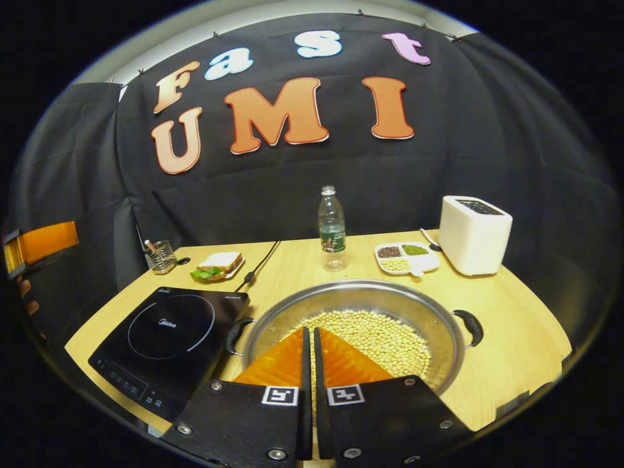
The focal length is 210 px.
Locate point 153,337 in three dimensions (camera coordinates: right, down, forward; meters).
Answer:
(-0.283, 0.207, 0.242)

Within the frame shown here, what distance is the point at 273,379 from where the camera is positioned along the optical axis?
0.073 m

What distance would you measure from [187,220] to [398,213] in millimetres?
895

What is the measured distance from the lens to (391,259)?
504 mm

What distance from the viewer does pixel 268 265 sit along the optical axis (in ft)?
1.899

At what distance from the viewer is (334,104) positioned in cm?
58.8

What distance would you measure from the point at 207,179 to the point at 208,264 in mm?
431

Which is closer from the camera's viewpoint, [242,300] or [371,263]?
[242,300]

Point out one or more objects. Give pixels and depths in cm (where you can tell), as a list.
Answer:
- pot (449, 351): 16.4 cm
- induction cooktop (169, 342): 24.0 cm
- small wire basket (158, 255)
- wooden table (514, 338)
- divided dish (407, 258): 49.2 cm

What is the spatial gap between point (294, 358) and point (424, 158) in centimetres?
79.4

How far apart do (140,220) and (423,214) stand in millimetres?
1296

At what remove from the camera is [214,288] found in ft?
1.566

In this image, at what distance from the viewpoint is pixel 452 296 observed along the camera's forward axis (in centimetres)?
33.9

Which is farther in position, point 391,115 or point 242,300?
point 391,115

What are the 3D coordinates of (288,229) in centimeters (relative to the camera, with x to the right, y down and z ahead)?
(-8.9, -1.9, 79.7)

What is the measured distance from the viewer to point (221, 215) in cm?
79.7

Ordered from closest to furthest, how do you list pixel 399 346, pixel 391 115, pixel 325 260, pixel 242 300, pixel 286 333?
pixel 399 346 → pixel 286 333 → pixel 242 300 → pixel 325 260 → pixel 391 115

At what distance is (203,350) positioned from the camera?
0.768ft
